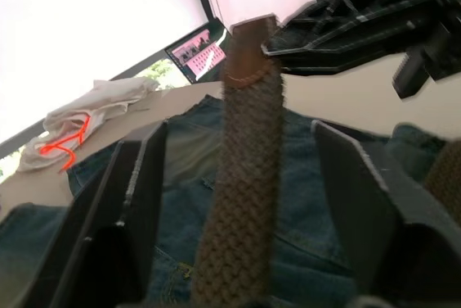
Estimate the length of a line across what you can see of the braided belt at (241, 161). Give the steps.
Actual size ≈ 2.3 cm
Endpoints: (220, 159), (281, 167)
Size in the image = √((281 − 220)² + (167 − 159)²) = 62 px
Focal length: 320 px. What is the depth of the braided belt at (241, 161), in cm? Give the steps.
Depth = focal length × actual size / size in the image = 320 × 2.3 / 62 = 11.9 cm
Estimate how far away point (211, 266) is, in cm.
9.8
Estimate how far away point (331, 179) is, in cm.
9.3
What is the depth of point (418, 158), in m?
0.265
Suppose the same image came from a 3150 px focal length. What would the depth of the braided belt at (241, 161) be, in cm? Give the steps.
Depth = focal length × actual size / size in the image = 3150 × 2.3 / 62 = 116.9 cm
